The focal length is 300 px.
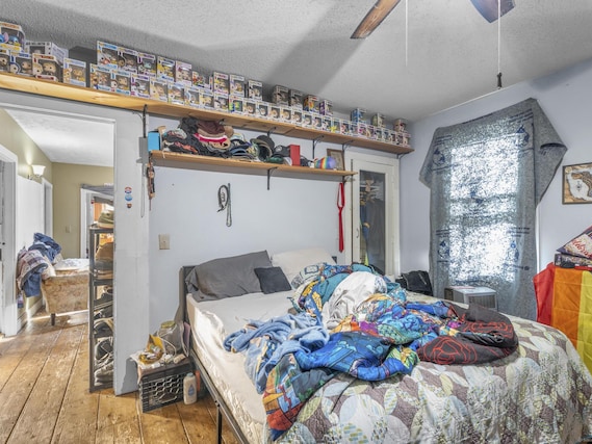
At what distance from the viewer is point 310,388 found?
97 cm

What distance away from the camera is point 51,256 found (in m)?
4.41

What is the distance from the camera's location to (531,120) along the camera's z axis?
2.65 m

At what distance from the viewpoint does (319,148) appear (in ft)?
10.9

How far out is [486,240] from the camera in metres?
2.97

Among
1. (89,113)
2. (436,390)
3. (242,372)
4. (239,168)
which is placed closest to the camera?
(436,390)

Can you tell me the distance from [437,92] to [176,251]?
2.86 meters

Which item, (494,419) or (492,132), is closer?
(494,419)

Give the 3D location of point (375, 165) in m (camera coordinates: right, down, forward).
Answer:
(0.97, -0.69, 3.72)

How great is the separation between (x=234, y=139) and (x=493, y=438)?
2477mm

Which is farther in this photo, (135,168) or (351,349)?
(135,168)

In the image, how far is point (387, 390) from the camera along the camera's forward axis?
3.33 ft

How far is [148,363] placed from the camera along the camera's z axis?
84.3 inches

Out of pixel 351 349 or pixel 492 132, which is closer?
pixel 351 349

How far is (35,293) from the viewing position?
3.62 m

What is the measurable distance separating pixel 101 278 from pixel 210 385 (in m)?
1.31

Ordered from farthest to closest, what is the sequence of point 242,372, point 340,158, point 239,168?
1. point 340,158
2. point 239,168
3. point 242,372

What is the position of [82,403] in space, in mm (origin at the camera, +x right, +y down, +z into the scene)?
(-1506, 1286, 2170)

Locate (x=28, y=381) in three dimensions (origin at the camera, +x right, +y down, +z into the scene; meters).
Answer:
(-2.14, 1.27, 2.46)

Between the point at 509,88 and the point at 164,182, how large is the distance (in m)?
3.25

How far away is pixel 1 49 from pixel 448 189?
3.80 meters

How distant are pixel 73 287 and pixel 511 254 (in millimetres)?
4875

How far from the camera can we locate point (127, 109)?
7.77 ft
